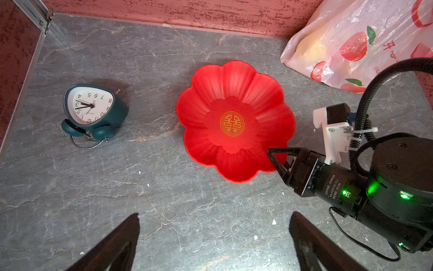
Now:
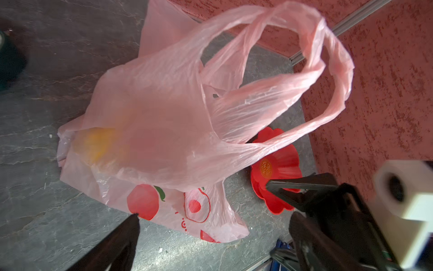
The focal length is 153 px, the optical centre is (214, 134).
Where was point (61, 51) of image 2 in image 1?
[149, 97]
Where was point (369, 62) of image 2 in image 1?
out of view
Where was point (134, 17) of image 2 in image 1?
[204, 53]
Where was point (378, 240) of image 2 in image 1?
out of view
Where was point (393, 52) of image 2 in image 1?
out of view
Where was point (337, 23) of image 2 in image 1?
out of view
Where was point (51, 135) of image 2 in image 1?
[139, 172]
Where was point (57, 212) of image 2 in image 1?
[141, 245]
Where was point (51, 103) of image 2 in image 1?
[141, 144]
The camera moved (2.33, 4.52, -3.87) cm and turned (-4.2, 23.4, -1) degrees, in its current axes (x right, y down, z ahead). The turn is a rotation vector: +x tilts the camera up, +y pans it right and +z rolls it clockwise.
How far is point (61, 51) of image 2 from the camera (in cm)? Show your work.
In image 1: (149, 97)
Lens distortion: small, but non-square pixels can throw off triangulation
Depth: about 29.6 cm
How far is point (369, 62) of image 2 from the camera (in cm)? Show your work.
In image 1: out of view, so can't triangulate
Depth: about 60.2 cm
